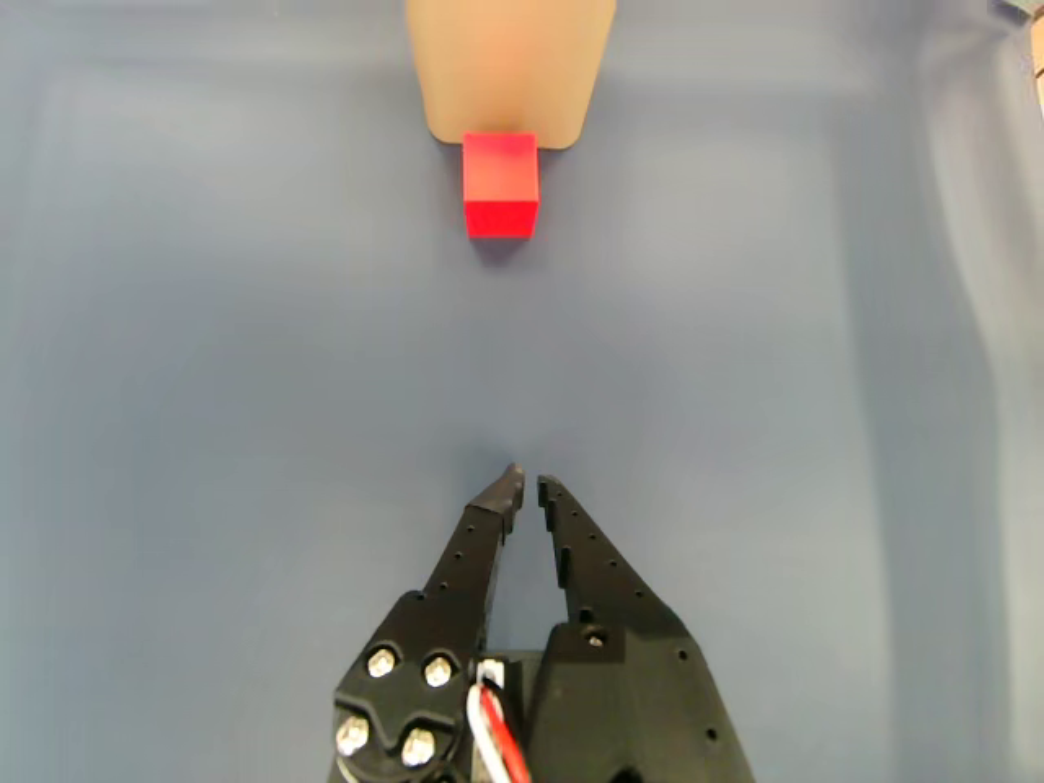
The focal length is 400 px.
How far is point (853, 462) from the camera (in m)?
0.173
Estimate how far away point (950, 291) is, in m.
0.186
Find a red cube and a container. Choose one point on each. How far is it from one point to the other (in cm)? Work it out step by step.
Red cube: pixel (503, 185), depth ~ 16.2 cm
Container: pixel (509, 67), depth ~ 15.6 cm
Offset in the image plane ~ 4.3 cm
Depth offset = 16.2 - 15.6 = 0.6 cm
Distance = sqrt(offset in the image plane**2 + depth offset**2) = sqrt(4.3**2 + 0.6**2) = 4.3 cm
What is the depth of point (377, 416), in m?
0.170
